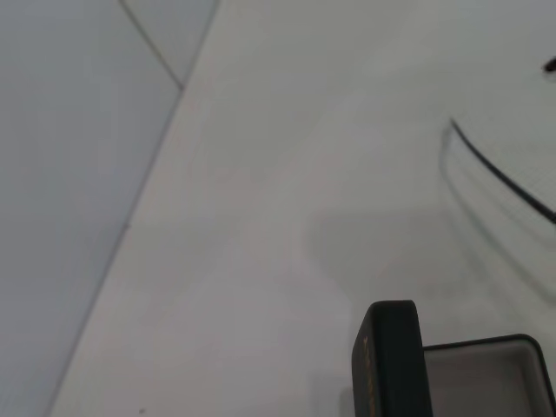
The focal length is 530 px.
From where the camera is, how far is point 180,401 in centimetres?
31.7

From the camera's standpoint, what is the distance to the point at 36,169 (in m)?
0.323

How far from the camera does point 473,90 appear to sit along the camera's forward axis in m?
0.359

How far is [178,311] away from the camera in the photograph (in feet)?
1.157

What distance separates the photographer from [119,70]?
1.275 ft

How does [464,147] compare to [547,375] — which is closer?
[547,375]

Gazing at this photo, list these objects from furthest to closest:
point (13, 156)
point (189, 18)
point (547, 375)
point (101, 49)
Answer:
point (189, 18) > point (101, 49) > point (13, 156) > point (547, 375)

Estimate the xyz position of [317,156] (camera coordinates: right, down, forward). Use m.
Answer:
(0.033, -0.039, 0.379)

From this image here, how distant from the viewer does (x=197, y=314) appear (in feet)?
1.133

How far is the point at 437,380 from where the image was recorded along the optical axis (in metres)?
0.269

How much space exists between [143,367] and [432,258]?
19.1 cm

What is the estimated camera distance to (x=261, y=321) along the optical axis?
1.066 feet

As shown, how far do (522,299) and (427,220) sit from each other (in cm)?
6.9

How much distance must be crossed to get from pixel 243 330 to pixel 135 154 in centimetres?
17.0

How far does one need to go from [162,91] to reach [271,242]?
0.570 ft

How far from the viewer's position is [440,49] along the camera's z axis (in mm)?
390

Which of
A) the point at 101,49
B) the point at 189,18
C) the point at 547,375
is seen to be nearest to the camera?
the point at 547,375

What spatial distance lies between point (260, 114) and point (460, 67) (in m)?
0.152

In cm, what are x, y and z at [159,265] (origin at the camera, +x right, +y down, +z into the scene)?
(-8.1, 3.9, 38.0)

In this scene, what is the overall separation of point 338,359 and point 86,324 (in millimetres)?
187

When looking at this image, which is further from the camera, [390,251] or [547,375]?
[390,251]

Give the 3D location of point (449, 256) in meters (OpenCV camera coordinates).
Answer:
(0.101, 0.026, 0.302)
